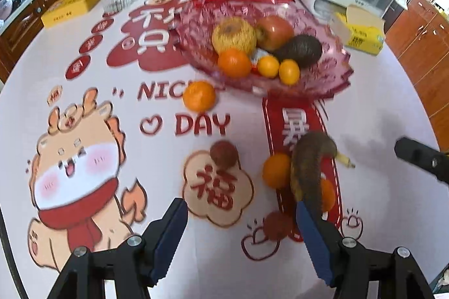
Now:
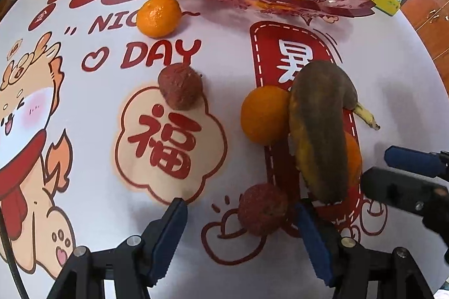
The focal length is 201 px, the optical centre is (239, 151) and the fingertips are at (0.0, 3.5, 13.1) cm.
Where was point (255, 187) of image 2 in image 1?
[271, 213]
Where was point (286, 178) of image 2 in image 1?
[289, 207]
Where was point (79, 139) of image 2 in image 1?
[151, 186]
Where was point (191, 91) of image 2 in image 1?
[232, 158]
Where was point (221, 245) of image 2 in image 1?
[253, 249]
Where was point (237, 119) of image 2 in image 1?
[259, 173]
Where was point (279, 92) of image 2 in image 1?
[284, 159]
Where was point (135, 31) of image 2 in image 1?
[179, 103]
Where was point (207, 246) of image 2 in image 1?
[245, 249]
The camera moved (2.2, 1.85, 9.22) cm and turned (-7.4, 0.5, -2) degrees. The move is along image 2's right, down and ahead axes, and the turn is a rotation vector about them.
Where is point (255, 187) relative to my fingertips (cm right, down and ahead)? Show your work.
Match in image 1: (271, 213)
Lens distortion: too large to triangulate
Depth by eye ≈ 12.0 cm
Right of the camera = (x - centre x) × depth / focal length = (255 - 239) × 12.0 / 201 = 1.0 cm
Down from the camera = (y - centre y) × depth / focal length = (187 - 151) × 12.0 / 201 = 2.1 cm
From the fingertips = (right, down, depth) - fingertips = (1.0, 2.1, 12.0) - (0.0, 3.5, 13.1) = (1.0, -1.4, -1.1) cm
Would closing now pinch that exact spot? maybe
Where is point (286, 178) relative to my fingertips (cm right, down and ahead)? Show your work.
Match in image 1: (289, 207)
Lens distortion: small
With the camera's turn undone = (289, 207) rotated by (7.4, -0.5, 2) degrees = (284, 181)
Parallax in y = 181 - 178 = 3 px, too small to triangulate
Depth by eye ≈ 14.2 cm
Right of the camera = (x - centre x) × depth / focal length = (286 - 239) × 14.2 / 201 = 3.3 cm
Down from the camera = (y - centre y) × depth / focal length = (178 - 151) × 14.2 / 201 = 1.9 cm
From the fingertips = (right, down, depth) - fingertips = (3.3, 1.9, 14.2) - (0.0, 3.5, 13.1) = (3.3, -1.6, 1.1) cm
Would closing now pinch that exact spot? maybe
